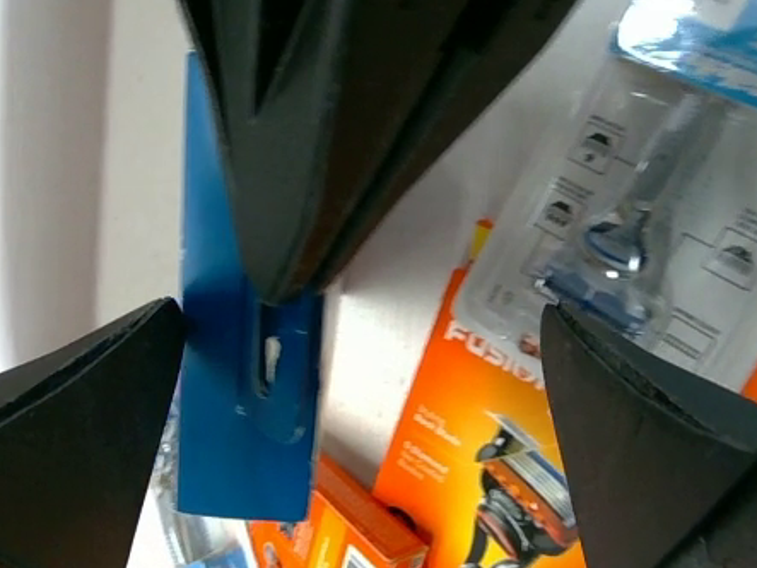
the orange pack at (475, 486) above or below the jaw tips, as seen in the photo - below
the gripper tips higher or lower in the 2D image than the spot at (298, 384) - higher
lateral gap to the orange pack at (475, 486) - 1.7 inches to the right
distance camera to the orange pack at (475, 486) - 11.0 inches
